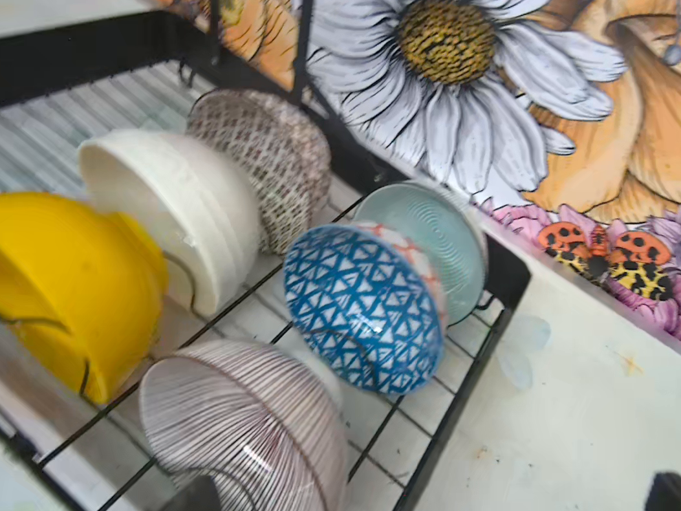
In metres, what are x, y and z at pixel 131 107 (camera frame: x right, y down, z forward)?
(-0.182, -0.127, 0.447)

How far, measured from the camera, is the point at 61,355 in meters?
0.286

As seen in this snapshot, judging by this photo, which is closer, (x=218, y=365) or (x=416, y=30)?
(x=218, y=365)

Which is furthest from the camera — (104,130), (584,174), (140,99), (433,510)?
(140,99)

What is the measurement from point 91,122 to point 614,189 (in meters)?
0.483

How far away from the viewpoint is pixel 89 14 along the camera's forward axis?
1.762 ft

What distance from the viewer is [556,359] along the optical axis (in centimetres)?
36.3

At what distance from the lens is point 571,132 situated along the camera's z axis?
383 millimetres

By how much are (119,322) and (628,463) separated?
1.205 ft

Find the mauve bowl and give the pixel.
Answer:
[245,431]

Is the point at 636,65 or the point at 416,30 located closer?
the point at 636,65

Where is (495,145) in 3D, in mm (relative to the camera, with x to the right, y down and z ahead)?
(167, -110, 441)

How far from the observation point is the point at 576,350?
1.219 ft

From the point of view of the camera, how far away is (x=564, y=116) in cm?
38.0

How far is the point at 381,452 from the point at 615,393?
0.738 ft

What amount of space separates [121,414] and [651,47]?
1.486ft

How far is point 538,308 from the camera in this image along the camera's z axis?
15.59 inches

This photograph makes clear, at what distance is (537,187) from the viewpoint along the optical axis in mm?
436
